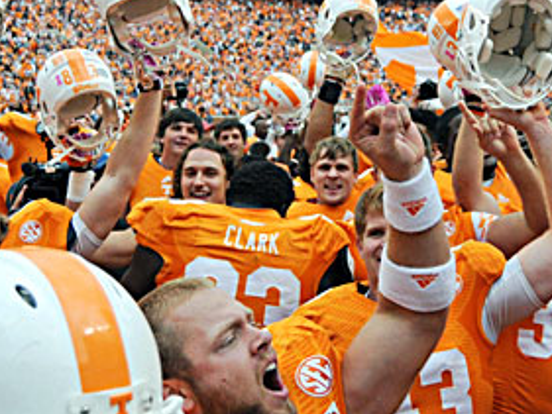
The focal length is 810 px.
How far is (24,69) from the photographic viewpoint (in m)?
26.6

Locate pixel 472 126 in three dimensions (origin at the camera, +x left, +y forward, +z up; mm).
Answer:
(-825, 3365, 338)

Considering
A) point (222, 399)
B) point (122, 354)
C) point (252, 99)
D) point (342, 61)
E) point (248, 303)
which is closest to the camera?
point (122, 354)

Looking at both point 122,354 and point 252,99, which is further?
point 252,99

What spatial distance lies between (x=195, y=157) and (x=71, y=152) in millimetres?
696

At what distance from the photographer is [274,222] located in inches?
156

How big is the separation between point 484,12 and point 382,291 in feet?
3.56

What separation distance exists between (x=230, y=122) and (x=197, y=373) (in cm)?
599

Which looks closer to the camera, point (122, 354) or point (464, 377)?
point (122, 354)

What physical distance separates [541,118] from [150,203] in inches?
76.4

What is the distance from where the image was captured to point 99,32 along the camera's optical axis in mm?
29968

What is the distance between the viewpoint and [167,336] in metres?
2.24

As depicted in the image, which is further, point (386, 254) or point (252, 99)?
point (252, 99)

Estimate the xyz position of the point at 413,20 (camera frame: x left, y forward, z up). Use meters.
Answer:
(-5.86, 33.87, 7.94)

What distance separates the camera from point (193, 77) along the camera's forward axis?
1116 inches

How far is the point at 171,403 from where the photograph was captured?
1.49m

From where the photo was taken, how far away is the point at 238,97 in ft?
95.3

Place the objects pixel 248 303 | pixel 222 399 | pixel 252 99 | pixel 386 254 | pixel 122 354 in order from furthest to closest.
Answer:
pixel 252 99 → pixel 248 303 → pixel 386 254 → pixel 222 399 → pixel 122 354

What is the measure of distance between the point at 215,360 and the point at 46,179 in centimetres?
358

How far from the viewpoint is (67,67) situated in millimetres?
4694

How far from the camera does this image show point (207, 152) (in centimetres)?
486

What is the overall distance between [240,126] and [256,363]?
6.04 m

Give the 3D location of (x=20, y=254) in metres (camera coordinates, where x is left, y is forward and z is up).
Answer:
(0.48, 1.58, -0.09)
